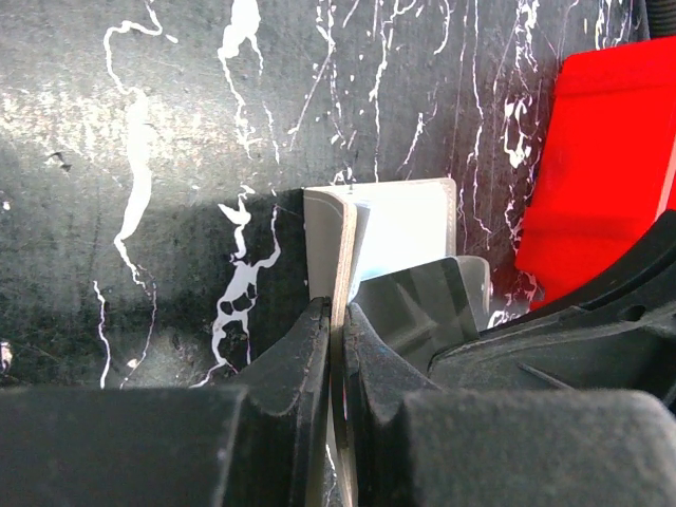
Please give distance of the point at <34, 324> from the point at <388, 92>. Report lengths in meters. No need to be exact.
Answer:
roughly 0.17 meters
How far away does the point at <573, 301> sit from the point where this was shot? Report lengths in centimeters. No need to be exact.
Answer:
roughly 19 centimeters
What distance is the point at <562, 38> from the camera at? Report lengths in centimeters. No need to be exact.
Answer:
roughly 30 centimeters
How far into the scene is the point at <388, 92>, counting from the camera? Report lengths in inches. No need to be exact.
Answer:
roughly 8 inches
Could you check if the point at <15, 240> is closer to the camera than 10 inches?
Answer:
yep
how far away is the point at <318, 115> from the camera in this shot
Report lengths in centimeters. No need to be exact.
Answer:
roughly 19 centimeters
